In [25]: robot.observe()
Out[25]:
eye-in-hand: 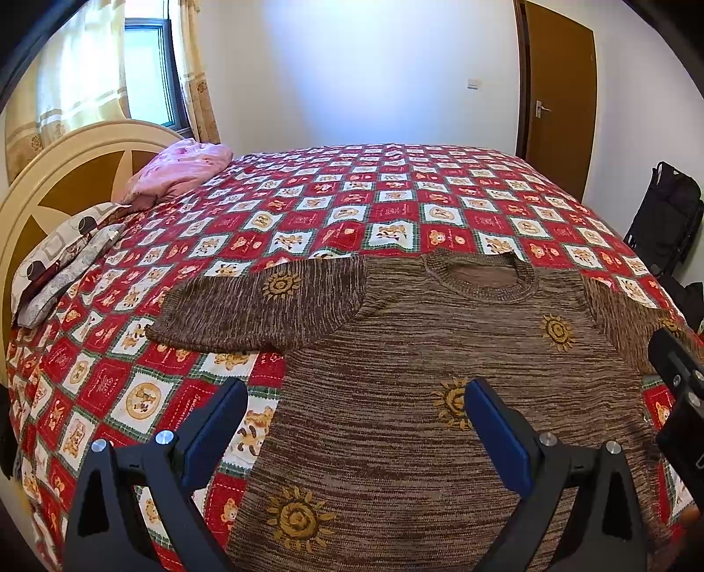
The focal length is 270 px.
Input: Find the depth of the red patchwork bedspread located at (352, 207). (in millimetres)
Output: The depth of the red patchwork bedspread located at (352, 207) is 555 mm.
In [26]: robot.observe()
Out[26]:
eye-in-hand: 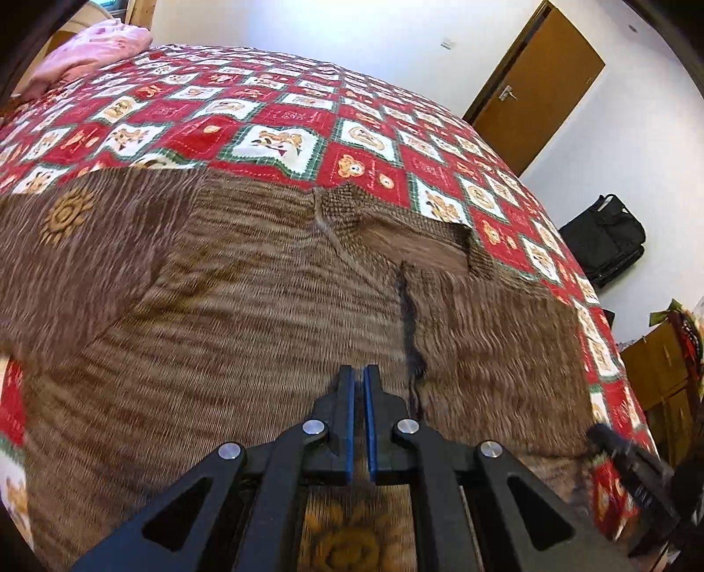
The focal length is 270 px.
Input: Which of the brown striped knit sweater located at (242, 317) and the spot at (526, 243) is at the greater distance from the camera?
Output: Between the brown striped knit sweater located at (242, 317) and the spot at (526, 243), the one lying at greater depth is the spot at (526, 243).
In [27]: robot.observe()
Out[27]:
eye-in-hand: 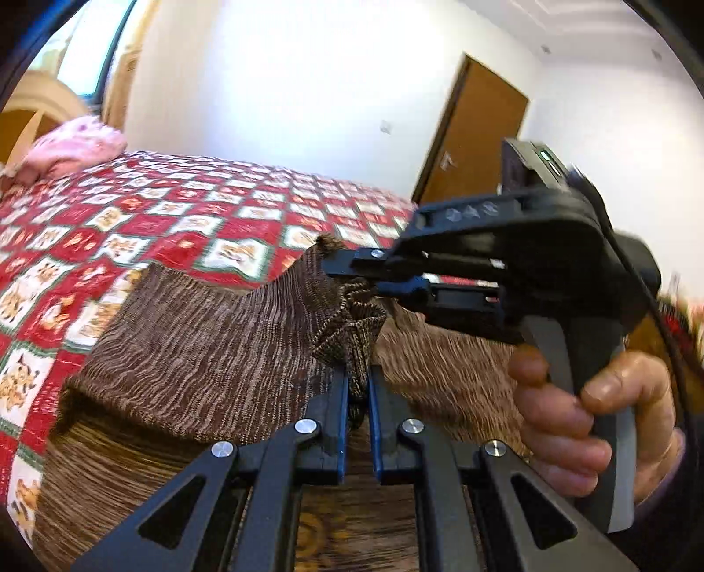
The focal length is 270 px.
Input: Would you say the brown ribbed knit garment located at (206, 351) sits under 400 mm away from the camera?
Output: yes
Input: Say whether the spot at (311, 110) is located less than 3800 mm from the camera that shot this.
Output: yes
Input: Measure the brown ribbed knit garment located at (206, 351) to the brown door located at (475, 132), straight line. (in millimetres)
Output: The segment joining the brown ribbed knit garment located at (206, 351) and the brown door located at (475, 132) has a length of 2656 mm.
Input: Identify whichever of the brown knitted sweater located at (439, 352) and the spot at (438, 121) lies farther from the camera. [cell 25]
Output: Of the pair the brown knitted sweater located at (439, 352) and the spot at (438, 121), the one farther out is the spot at (438, 121).
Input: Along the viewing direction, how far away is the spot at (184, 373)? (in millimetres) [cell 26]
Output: The spot at (184, 373) has a depth from the camera of 99 mm.
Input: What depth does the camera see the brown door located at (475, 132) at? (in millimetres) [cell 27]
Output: By my estimate, the brown door located at (475, 132) is 1926 mm from the camera.
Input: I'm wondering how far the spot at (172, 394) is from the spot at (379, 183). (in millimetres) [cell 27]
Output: The spot at (379, 183) and the spot at (172, 394) sit about 2325 mm from each other.
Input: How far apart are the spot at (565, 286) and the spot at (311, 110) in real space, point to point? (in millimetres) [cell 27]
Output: The straight-line distance between the spot at (565, 286) and the spot at (311, 110) is 2212 mm.
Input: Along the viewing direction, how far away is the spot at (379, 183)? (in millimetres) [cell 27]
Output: The spot at (379, 183) sits 2166 mm from the camera.
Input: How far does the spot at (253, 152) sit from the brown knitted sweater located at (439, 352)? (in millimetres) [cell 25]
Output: The brown knitted sweater located at (439, 352) and the spot at (253, 152) sit about 2408 mm from each other.
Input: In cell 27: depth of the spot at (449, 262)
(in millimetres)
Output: From where the picture was taken, the spot at (449, 262) is about 124 mm away.
